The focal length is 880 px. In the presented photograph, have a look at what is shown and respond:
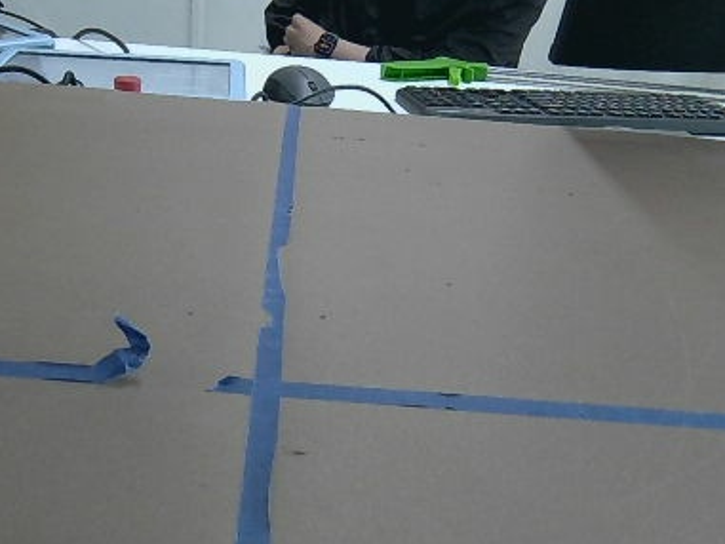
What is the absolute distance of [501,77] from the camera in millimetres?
1320

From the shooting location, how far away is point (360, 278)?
41.0 centimetres

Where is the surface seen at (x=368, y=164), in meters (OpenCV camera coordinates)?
(0.003, -0.069, 0.566)

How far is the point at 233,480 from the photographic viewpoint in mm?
267

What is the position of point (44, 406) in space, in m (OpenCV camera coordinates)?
(-0.107, 0.045, 0.289)

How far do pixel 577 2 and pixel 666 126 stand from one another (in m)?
0.456

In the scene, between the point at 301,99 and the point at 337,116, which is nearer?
the point at 337,116

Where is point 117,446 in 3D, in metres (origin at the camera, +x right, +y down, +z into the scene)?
(-0.078, 0.056, 0.274)

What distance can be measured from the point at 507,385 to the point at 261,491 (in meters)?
0.116

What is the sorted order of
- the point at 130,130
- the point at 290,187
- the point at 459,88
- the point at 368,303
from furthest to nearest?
the point at 459,88
the point at 130,130
the point at 290,187
the point at 368,303

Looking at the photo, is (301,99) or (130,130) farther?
(301,99)

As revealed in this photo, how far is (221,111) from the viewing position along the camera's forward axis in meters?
0.638

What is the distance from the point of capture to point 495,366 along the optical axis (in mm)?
351

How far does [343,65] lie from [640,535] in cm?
112.7

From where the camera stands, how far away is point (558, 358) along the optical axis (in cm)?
36.2

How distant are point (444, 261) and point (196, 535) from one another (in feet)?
0.754

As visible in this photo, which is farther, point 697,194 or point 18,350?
point 697,194

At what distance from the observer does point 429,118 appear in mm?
680

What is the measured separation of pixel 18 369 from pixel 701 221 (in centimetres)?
39.9

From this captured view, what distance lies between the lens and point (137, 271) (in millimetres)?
389

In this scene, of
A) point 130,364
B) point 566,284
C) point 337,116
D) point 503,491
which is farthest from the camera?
point 337,116

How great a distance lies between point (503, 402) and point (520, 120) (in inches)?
31.03

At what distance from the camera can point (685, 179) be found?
60.9 cm
